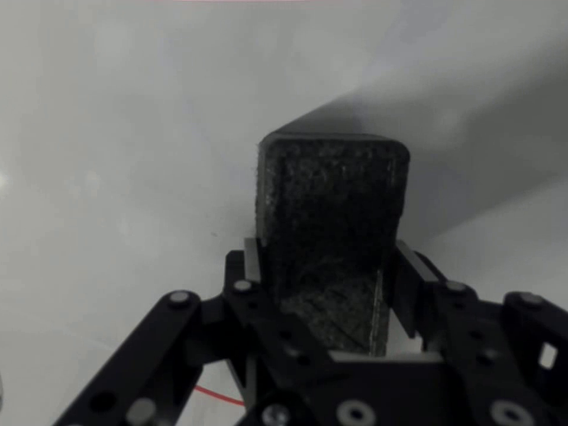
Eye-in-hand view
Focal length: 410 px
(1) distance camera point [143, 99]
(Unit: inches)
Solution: 6.4 inches or so.
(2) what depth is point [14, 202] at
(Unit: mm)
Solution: That's 169 millimeters.
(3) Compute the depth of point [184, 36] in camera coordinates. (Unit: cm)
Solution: It's 15.6 centimeters away.
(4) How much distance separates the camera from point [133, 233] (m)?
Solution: The depth is 0.182 meters.
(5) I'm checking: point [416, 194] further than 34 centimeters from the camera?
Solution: No.
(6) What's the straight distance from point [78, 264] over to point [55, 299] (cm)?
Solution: About 2.3 centimeters.
